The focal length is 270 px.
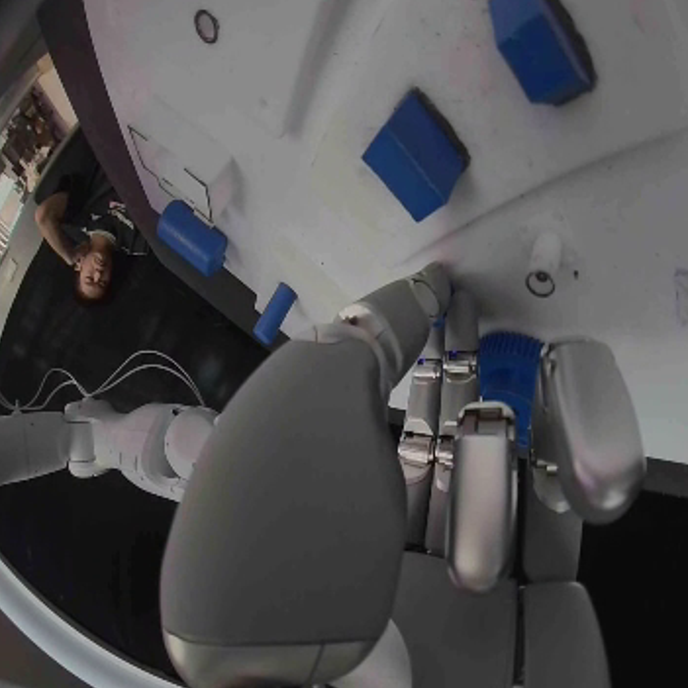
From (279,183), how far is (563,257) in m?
0.127

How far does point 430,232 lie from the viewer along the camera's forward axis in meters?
0.087

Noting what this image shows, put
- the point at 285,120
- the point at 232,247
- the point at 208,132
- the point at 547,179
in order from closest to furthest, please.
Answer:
the point at 547,179
the point at 285,120
the point at 208,132
the point at 232,247

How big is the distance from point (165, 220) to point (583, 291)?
26.7cm

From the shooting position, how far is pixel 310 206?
0.426 feet

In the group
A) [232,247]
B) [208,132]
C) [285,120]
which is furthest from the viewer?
[232,247]

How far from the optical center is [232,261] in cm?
25.7

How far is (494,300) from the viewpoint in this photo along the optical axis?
0.102 metres

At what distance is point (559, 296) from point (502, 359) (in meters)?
0.038

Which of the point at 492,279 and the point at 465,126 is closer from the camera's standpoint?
the point at 465,126

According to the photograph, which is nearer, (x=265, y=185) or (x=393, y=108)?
(x=393, y=108)

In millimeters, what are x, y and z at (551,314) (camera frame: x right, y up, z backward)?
(81, 12, -86)

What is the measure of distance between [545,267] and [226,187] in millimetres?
160

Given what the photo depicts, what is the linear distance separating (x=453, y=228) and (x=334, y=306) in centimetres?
12.3

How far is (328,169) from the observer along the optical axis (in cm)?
9.2

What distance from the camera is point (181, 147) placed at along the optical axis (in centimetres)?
12.0

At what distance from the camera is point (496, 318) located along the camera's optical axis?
0.109 metres

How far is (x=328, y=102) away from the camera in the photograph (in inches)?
3.16

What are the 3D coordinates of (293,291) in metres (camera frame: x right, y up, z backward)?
(-0.037, 0.031, -0.193)

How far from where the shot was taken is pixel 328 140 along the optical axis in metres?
0.082

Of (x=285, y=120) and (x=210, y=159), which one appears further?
(x=210, y=159)

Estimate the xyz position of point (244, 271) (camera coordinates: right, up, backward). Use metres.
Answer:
(-0.100, 0.060, -0.259)

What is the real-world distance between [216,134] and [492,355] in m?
0.165
